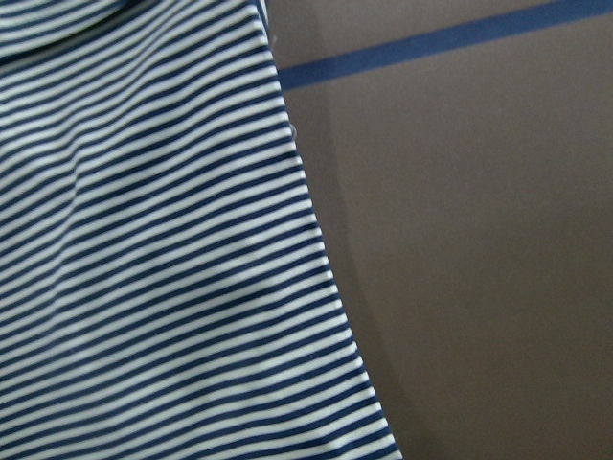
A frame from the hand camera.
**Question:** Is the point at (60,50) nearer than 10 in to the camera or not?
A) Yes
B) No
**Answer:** A

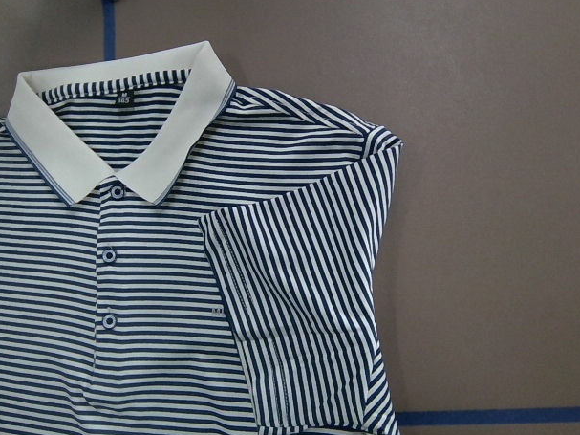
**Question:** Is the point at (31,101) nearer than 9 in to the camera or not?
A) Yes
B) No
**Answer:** B

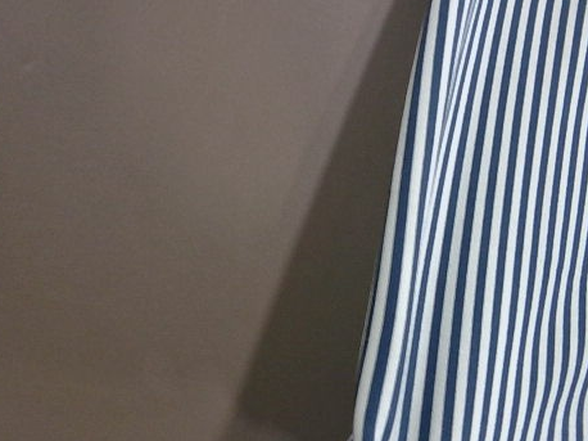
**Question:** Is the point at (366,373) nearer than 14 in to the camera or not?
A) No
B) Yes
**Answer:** B

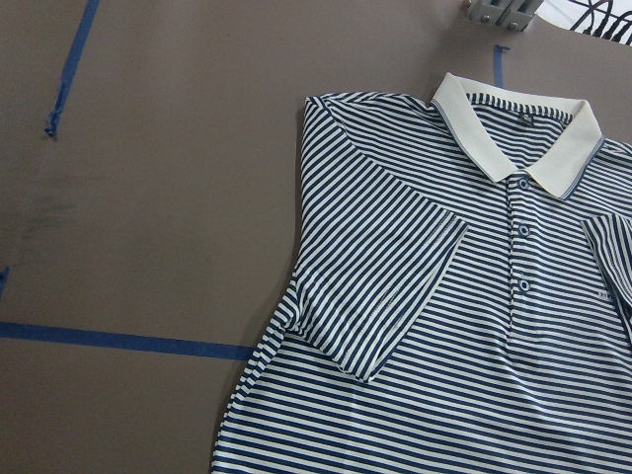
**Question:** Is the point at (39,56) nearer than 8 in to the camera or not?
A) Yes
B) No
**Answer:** B

